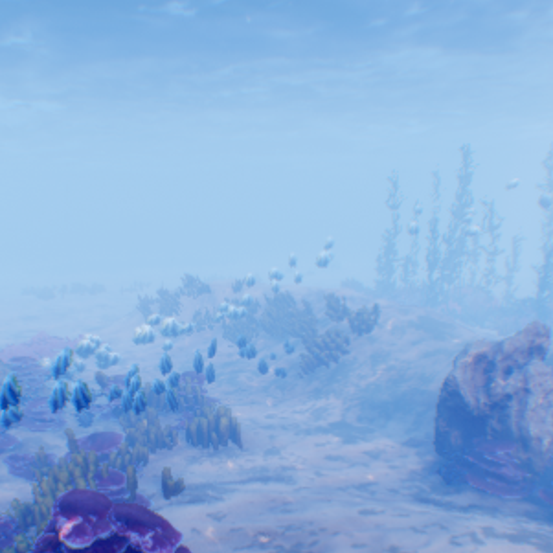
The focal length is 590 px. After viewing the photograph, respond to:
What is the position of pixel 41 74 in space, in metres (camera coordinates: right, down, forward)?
(-12.84, -10.56, 32.90)

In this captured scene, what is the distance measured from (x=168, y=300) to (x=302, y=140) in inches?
1734

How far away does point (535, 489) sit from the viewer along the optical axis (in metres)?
10.5

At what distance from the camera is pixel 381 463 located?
477 inches

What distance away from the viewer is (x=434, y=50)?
3279 centimetres

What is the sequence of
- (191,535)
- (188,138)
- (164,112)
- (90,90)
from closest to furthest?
(191,535) → (90,90) → (164,112) → (188,138)

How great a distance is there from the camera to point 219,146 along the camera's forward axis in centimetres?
6823

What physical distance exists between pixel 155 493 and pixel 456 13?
953 inches

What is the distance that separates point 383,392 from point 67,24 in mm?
19810

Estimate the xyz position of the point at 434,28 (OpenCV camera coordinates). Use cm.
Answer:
(653, -1025, 2908)

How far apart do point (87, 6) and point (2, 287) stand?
98.3 ft

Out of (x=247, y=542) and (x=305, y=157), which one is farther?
(x=305, y=157)

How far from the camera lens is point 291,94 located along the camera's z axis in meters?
41.9

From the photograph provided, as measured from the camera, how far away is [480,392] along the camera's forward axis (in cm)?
1122

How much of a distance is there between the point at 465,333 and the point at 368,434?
548 cm

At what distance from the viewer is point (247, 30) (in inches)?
1086

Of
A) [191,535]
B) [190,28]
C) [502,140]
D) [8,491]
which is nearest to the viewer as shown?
[191,535]

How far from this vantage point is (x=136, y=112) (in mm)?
45743

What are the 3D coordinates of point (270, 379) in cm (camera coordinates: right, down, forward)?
(-22, 328, 1805)

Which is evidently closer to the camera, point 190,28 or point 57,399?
point 57,399

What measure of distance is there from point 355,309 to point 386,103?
30367 millimetres

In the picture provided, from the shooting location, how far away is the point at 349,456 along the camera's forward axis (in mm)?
12475

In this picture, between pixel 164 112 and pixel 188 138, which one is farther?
pixel 188 138
